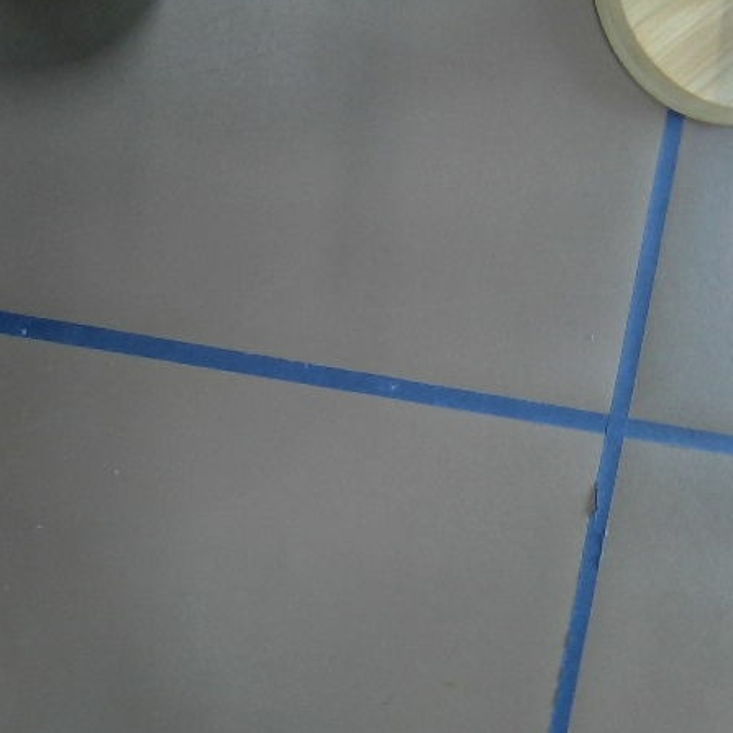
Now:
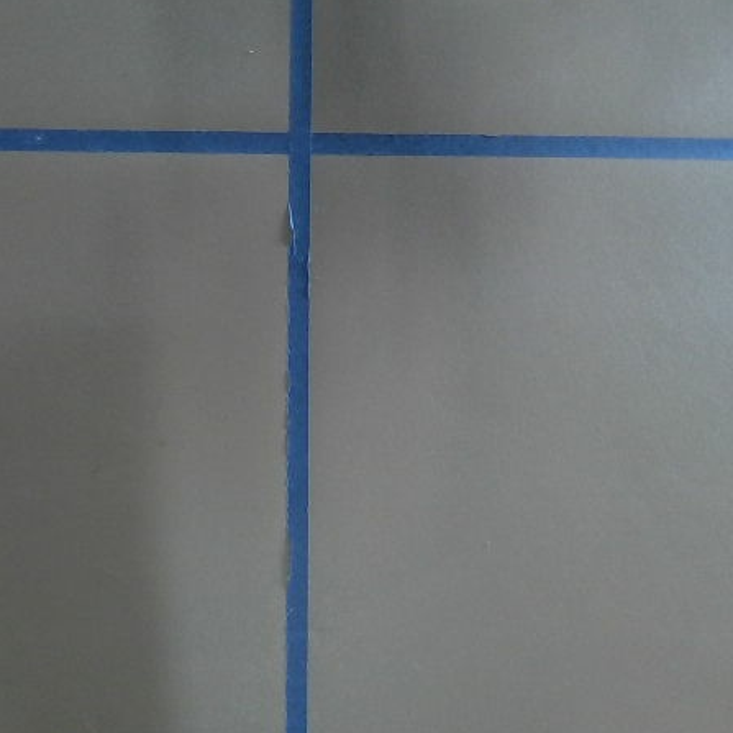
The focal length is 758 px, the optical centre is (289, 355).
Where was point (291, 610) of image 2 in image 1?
out of view
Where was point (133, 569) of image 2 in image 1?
out of view
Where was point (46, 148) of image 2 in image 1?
[397, 396]
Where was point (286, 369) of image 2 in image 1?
[567, 627]
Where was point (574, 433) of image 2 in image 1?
out of view
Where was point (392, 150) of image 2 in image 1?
[691, 443]
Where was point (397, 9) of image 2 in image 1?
[717, 319]
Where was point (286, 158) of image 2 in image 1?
[601, 437]
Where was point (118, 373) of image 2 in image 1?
[422, 613]
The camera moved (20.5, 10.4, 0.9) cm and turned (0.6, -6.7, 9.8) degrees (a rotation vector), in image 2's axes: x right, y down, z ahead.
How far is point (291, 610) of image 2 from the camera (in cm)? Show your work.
Same point in image 1: out of view, so can't triangulate
Depth ~ 35.2 cm
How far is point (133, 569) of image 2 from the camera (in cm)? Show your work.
Same point in image 1: out of view, so can't triangulate
Depth ~ 34.9 cm
